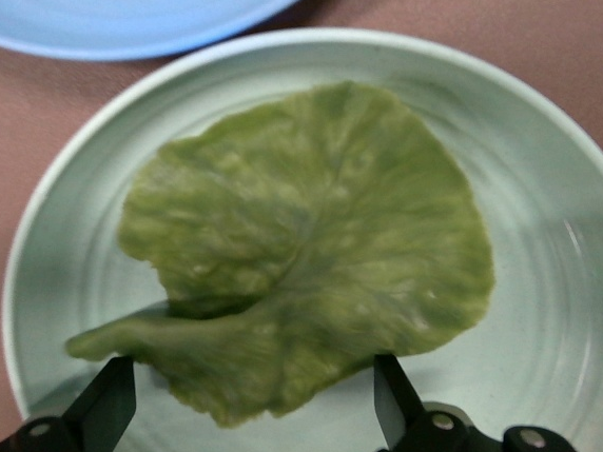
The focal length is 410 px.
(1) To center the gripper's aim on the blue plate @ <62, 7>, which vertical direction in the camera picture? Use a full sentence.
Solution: Per the wrist feed, pointing the jaws at the blue plate @ <62, 7> needs a move up.
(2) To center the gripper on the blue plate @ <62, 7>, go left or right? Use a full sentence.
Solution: To center on the blue plate @ <62, 7>, the arm must translate left.
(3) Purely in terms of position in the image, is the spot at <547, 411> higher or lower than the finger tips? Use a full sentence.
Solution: In the image, the spot at <547, 411> appears lower than the finger tips.
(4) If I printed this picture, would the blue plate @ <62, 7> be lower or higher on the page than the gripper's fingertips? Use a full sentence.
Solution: The blue plate @ <62, 7> is higher in the picture.
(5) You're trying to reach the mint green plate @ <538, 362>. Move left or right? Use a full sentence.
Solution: Aligning the TCP with the mint green plate @ <538, 362> requires a shift to the right.
